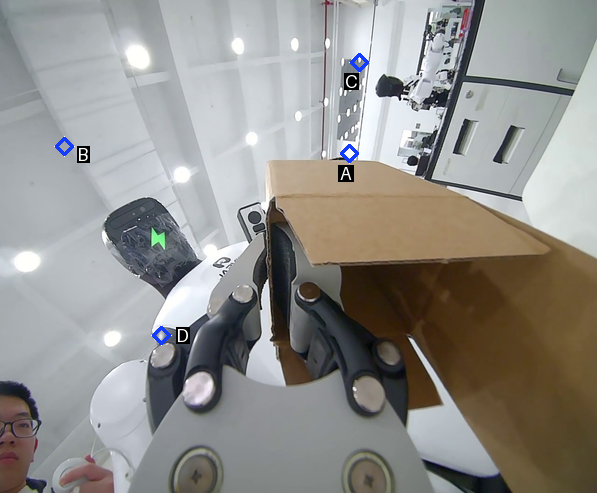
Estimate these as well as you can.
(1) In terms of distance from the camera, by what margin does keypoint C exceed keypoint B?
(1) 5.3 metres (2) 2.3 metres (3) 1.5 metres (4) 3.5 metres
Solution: (4) 3.5 metres
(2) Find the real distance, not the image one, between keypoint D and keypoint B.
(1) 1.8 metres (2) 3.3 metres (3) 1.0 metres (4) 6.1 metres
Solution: (2) 3.3 metres
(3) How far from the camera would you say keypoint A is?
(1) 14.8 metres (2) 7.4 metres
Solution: (2) 7.4 metres
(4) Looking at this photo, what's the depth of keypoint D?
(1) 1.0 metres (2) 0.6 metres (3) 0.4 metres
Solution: (3) 0.4 metres
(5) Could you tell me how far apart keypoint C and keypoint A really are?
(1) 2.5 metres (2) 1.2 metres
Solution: (1) 2.5 metres
